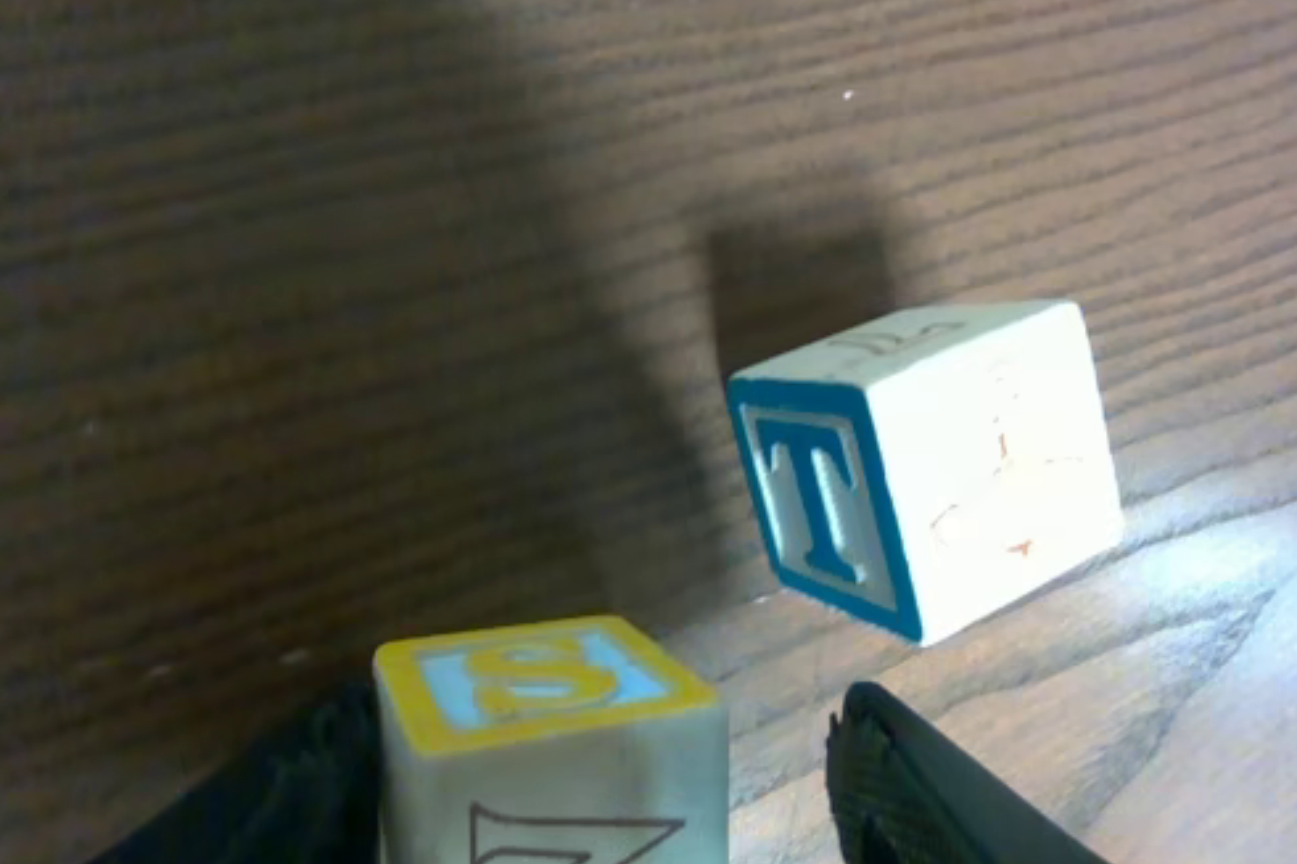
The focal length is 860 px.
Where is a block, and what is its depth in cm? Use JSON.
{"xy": [920, 424], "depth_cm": 9.0}
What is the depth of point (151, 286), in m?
0.087
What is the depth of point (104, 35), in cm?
8.4
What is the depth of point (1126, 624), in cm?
14.6
